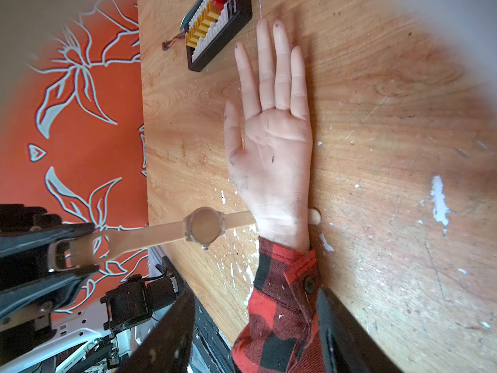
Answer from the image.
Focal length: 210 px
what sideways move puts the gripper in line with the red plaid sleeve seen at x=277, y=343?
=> Right: 1.8 cm
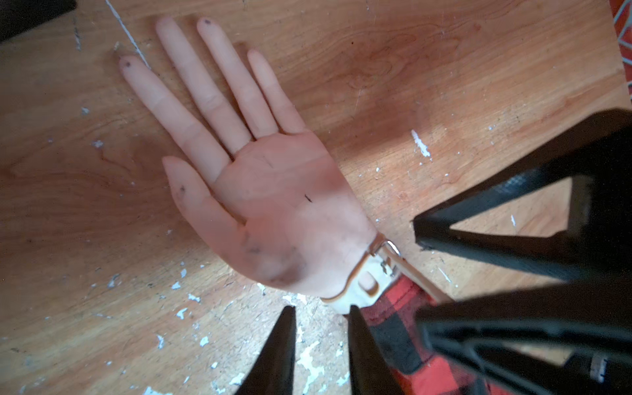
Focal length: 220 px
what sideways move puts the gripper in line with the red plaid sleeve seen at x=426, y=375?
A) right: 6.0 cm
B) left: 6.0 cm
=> A) right: 6.0 cm
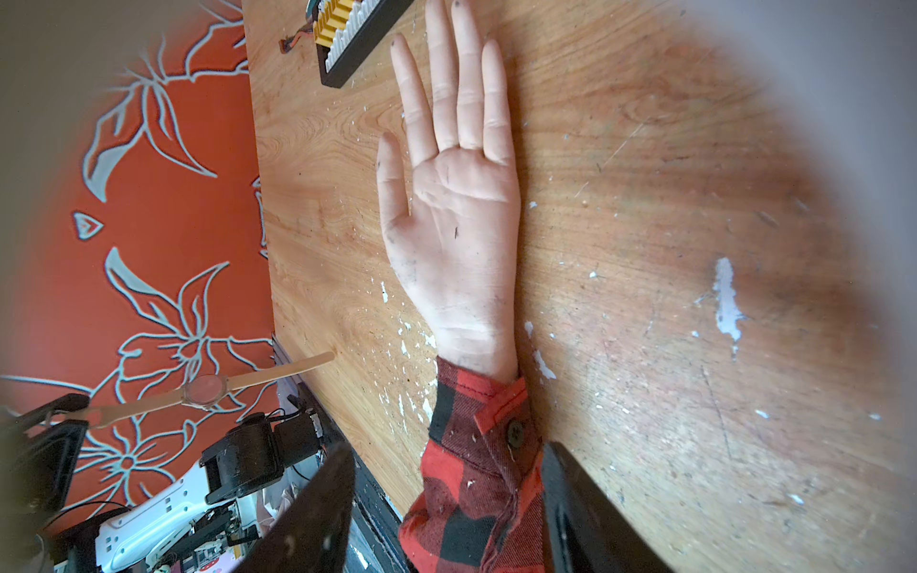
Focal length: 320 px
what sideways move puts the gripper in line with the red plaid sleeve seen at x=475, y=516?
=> Right: 1.4 cm
